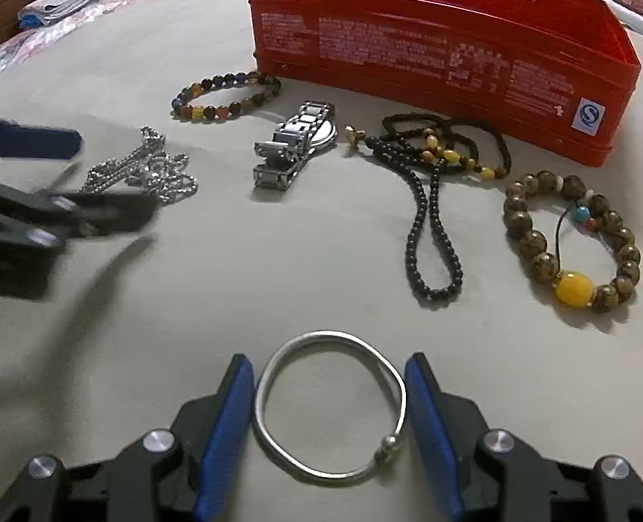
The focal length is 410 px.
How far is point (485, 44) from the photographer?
0.594 feet

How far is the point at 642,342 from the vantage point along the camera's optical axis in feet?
0.405

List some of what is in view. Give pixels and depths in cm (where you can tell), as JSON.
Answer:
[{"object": "colourful bead bracelet", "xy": [225, 95]}, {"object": "metal watch", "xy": [299, 141], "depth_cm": 19.1}, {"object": "silver bangle", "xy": [331, 411]}, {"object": "silver chain", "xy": [143, 171]}, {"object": "black bead necklace", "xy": [431, 203]}, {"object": "red tin box", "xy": [448, 32], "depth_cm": 18.6}]

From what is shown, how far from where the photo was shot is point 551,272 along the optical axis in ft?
0.458

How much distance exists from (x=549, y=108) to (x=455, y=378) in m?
0.160

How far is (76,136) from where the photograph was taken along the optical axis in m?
0.200

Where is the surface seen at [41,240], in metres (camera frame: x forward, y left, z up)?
(0.096, 0.080, 0.006)

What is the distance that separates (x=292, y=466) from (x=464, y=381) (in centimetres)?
6.0

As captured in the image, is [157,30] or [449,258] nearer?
[449,258]

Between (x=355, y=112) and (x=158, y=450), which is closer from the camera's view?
(x=158, y=450)

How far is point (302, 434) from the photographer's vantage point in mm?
113

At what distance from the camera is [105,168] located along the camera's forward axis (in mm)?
202

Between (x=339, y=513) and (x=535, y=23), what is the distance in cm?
43.2

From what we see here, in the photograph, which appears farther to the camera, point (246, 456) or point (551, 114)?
point (551, 114)

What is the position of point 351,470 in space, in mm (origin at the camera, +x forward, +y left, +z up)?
(106, -8, -60)

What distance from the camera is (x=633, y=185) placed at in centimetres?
18.5

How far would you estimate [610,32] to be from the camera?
0.236 meters

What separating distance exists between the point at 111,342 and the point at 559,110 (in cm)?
24.1
